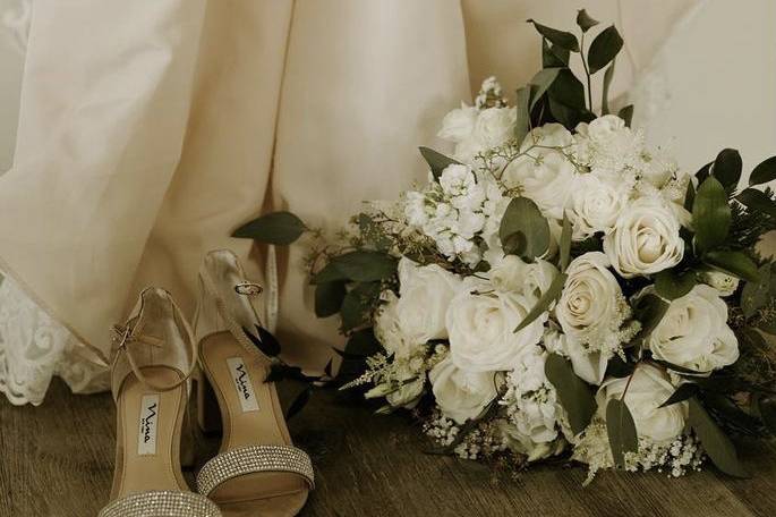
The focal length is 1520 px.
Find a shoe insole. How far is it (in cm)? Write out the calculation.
Location: (249, 421)
Opposite edges: (222, 332), (276, 514)
Size in pixels = √((276 − 222)² + (514 − 332)²) = 190 px
Real size ≈ 14.9 cm
Depth = focal length × real size ÷ size in pixels = 1520 × 14.9 ÷ 190 = 119.2 cm
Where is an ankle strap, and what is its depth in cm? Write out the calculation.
Location: (150, 340)
Opposite edges: (112, 366), (188, 325)
Size in pixels = √((188 − 112)² + (366 − 325)²) = 86 px
Real size ≈ 6.6 cm
Depth = focal length × real size ÷ size in pixels = 1520 × 6.6 ÷ 86 = 116.7 cm
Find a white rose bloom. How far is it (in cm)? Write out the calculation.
Location: (489, 327)
Opposite edges: (448, 329), (543, 324)
Size in pixels = √((543 − 448)² + (329 − 324)²) = 95 px
Real size ≈ 7.2 cm
Depth = focal length × real size ÷ size in pixels = 1520 × 7.2 ÷ 95 = 115.2 cm
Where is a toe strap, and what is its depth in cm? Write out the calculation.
Location: (254, 465)
Opposite edges: (199, 472), (309, 458)
Size in pixels = √((309 − 199)² + (472 − 458)²) = 111 px
Real size ≈ 8.2 cm
Depth = focal length × real size ÷ size in pixels = 1520 × 8.2 ÷ 111 = 112.3 cm
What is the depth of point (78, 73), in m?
1.193
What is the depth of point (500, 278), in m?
1.170
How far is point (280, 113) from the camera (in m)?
1.343
